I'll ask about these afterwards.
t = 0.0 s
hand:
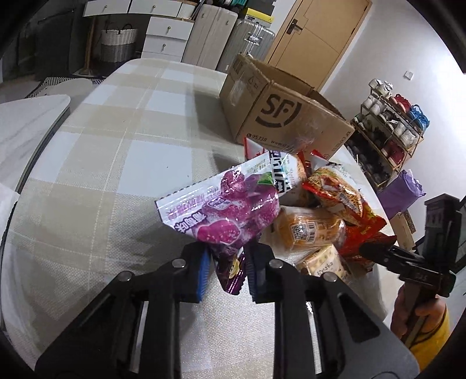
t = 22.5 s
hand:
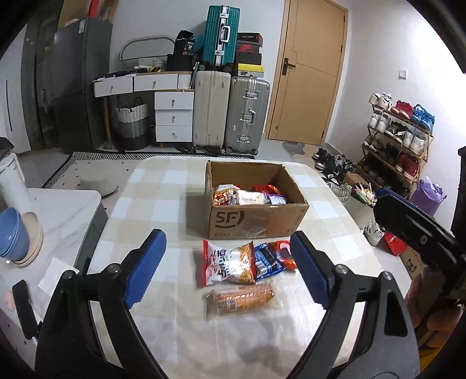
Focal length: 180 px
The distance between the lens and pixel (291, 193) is 47.6cm.
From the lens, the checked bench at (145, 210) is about 48.3cm away.
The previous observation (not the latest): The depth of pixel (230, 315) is 12.5cm.
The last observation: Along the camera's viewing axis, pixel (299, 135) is 255.6cm out.
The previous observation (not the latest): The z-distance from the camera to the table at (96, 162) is 16.4cm.
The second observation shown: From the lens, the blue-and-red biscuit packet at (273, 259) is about 37.5cm away.
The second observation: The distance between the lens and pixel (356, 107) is 189.2cm.
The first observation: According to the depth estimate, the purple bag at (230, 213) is 9.4cm from the camera.
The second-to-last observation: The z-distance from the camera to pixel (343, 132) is 29.3cm.
